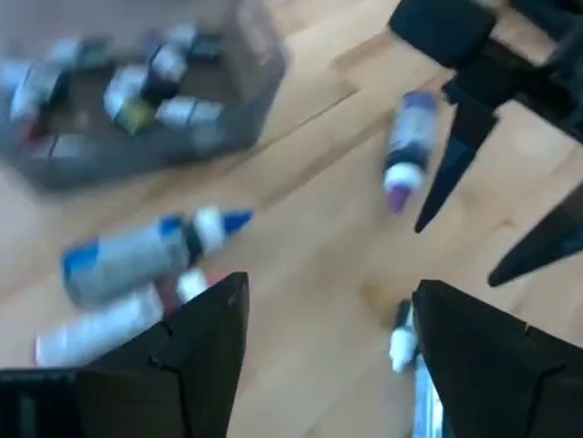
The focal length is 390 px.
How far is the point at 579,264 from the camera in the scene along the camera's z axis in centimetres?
33.6

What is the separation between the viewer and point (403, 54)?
40.7 cm

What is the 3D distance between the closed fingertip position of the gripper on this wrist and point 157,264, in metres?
0.160

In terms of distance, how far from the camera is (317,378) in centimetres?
25.5

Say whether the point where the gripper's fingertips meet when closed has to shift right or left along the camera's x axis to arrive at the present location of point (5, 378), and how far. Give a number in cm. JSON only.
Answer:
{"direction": "left", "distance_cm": 3.7}

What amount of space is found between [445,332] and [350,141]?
0.898 feet

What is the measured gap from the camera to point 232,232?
0.941 ft

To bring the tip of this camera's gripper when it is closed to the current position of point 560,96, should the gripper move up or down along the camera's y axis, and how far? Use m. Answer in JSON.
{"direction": "up", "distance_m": 0.074}

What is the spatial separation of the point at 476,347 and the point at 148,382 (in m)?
0.060

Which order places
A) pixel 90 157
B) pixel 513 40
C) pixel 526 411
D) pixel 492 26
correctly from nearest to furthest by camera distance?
pixel 526 411 < pixel 492 26 < pixel 90 157 < pixel 513 40

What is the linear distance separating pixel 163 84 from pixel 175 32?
6.1 cm

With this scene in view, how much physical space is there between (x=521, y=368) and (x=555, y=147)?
1.357ft

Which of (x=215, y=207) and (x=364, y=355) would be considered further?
(x=215, y=207)

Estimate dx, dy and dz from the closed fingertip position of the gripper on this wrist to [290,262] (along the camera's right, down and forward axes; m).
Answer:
(-0.013, 0.011, 0.177)

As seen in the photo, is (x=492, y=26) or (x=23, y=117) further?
(x=23, y=117)

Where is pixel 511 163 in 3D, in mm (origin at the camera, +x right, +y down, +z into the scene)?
(211, -53, 371)

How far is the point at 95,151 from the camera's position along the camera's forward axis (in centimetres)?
27.1

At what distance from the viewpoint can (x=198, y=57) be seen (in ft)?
1.129

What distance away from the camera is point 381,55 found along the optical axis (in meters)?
0.400

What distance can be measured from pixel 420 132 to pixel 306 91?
0.357 feet

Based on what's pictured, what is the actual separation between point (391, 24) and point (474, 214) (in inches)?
8.59

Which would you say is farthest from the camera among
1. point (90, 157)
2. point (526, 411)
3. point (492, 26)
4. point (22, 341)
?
point (90, 157)

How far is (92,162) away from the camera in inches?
10.69

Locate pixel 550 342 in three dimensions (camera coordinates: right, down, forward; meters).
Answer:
(0.046, 0.022, 0.068)

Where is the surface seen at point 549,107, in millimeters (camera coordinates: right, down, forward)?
(116, -50, 174)

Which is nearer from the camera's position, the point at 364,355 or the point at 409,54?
the point at 364,355

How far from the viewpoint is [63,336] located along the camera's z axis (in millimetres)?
209
